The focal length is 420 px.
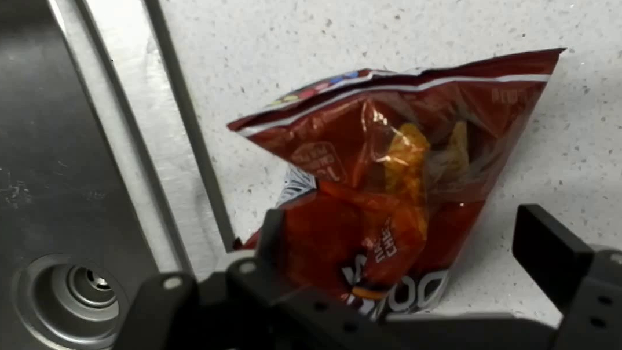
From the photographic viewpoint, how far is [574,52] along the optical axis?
0.627 feet

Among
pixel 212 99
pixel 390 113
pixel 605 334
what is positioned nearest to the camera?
pixel 605 334

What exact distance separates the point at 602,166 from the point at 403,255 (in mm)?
128

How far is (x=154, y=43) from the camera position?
198 millimetres

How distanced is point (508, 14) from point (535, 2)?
1.2 centimetres

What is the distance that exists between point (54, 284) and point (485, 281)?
0.416 m

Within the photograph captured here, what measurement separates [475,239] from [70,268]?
38.9 cm

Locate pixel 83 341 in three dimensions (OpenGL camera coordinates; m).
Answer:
(-0.237, -0.173, -0.446)

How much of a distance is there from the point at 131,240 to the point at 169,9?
253 millimetres

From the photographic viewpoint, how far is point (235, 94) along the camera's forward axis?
8.15 inches

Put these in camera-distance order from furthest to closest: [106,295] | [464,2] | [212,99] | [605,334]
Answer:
[106,295]
[212,99]
[464,2]
[605,334]

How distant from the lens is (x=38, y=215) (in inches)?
15.24

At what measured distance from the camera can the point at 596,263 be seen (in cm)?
10.8

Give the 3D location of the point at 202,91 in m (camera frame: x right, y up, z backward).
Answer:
(-0.053, 0.041, -0.208)

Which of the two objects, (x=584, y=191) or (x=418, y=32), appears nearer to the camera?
(x=418, y=32)

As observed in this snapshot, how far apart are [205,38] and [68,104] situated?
0.682ft

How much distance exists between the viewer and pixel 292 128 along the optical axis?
0.145m

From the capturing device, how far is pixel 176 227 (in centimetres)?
23.2

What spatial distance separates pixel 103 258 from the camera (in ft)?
1.309

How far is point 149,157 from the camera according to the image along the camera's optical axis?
0.219m

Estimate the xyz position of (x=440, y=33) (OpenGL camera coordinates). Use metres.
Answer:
(0.059, 0.064, -0.192)

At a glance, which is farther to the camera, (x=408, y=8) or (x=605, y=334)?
(x=408, y=8)

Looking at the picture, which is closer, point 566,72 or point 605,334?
point 605,334
